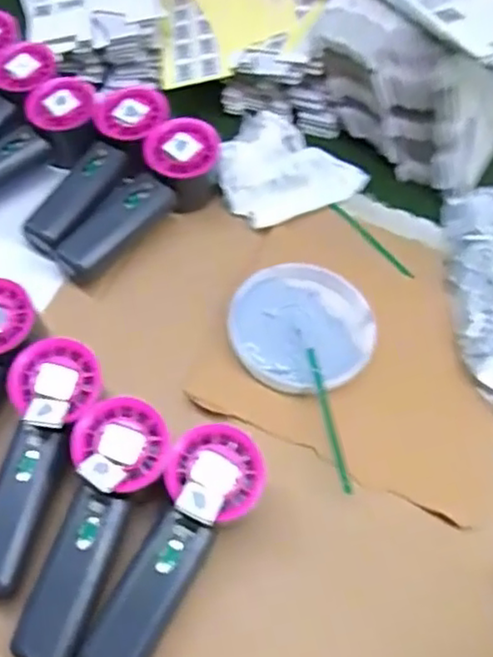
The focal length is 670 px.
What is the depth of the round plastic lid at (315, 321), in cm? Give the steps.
Opposite edges: (227, 329), (377, 329)
True span ≈ 10.8 cm
Apparent span = 377 - 227 = 150 px
Distance = focal length · true span / apparent span = 670 · 10.8 / 150 = 48.2 cm
